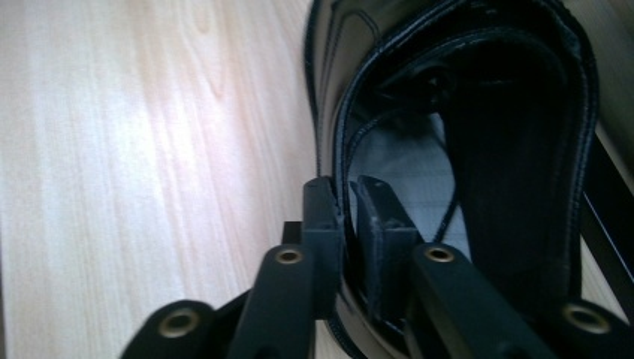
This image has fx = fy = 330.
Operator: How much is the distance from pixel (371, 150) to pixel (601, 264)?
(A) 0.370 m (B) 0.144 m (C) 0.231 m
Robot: (B) 0.144 m
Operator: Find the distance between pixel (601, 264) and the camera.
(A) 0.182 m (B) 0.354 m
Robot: (A) 0.182 m
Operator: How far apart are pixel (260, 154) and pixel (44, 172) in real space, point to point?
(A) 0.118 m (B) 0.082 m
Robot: (A) 0.118 m
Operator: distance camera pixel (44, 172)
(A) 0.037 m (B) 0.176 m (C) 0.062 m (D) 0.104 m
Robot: (B) 0.176 m
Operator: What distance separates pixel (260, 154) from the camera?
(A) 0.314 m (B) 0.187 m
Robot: (B) 0.187 m
